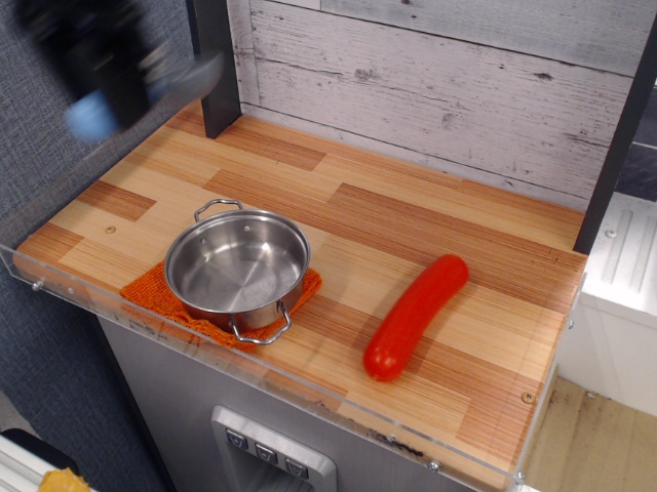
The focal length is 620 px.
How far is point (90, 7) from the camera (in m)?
0.268
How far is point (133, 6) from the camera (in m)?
0.262
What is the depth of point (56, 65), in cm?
30.8
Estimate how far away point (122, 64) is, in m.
0.286
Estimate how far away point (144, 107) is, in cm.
32.0
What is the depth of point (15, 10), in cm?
31.2
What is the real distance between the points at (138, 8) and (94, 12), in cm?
2.0
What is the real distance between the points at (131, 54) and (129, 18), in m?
0.021
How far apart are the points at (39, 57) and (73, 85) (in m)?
0.020
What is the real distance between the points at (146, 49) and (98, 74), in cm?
3.0
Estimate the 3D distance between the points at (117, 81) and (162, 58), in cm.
2.7
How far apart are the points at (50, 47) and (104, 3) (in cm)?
5.1
